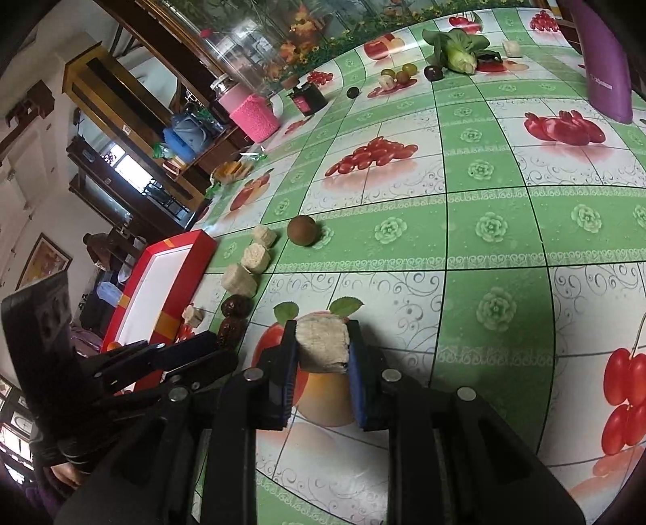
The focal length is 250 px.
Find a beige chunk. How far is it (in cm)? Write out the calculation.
Location: (321, 334)
Opposite edges: (322, 313), (322, 372)
Size in the image = 372 − 313 = 59 px
True size ≈ 2.7 cm
Depth = focal length × true size / size in the image = 250 × 2.7 / 59 = 11.4 cm
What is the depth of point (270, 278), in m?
0.201
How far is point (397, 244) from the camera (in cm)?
14.8
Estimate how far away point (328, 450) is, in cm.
10.0
